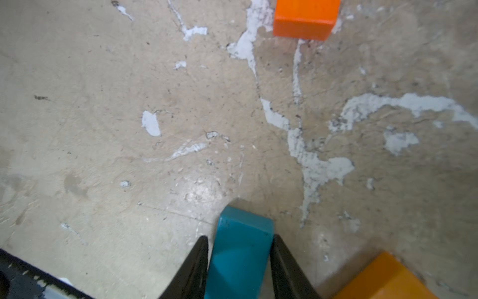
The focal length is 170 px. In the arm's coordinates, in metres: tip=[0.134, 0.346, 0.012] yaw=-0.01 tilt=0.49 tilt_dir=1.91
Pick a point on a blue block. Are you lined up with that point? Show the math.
Blue block: pixel (244, 234)
Where the gripper would land: (238, 245)
Gap right in the image ≈ 0.005 m
Gap up in the image ≈ 0.009 m
Image right, in the arm's axes = (cos(yaw), sin(yaw)) = (cos(-0.01), sin(-0.01)) = (1.000, -0.010)
Image up, in the arm's axes = (-sin(yaw), cos(yaw)) = (0.010, 1.000)
Move = gap right × image right + gap up × image up = 0.005 × (1.000, -0.010) + 0.009 × (0.010, 1.000) = (0.005, 0.009) m
Target = tip + move = (0.134, 0.346) + (0.005, 0.009) = (0.139, 0.355) m
Distance to move = √(0.005² + 0.009²) = 0.010 m
Lined up (within 0.02 m)? 0.010 < 0.02, so yes
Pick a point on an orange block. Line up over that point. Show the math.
Orange block: pixel (304, 19)
Where the gripper would land: (238, 245)
Gap right in the image ≈ 0.033 m
Gap up in the image ≈ 0.107 m
Image right, in the arm's axes = (cos(yaw), sin(yaw)) = (cos(-0.01), sin(-0.01)) = (1.000, -0.010)
Image up, in the arm's axes = (-sin(yaw), cos(yaw)) = (0.010, 1.000)
Move = gap right × image right + gap up × image up = 0.033 × (1.000, -0.010) + 0.107 × (0.010, 1.000) = (0.034, 0.107) m
Target = tip + move = (0.134, 0.346) + (0.034, 0.107) = (0.168, 0.453) m
Distance to move = √(0.034² + 0.107²) = 0.112 m
Lined up before the move (within 0.02 m)? 0.112 ≥ 0.02, so no
